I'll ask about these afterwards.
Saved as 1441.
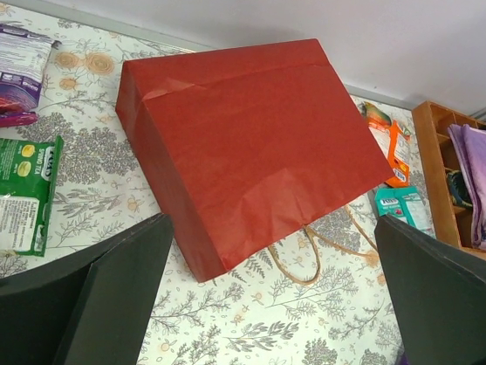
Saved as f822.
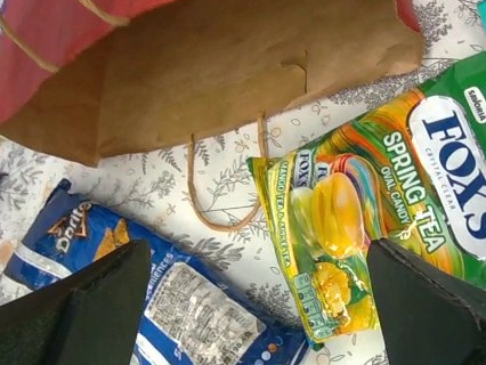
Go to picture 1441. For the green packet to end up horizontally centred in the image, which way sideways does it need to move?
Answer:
right
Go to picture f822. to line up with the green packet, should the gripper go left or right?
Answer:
right
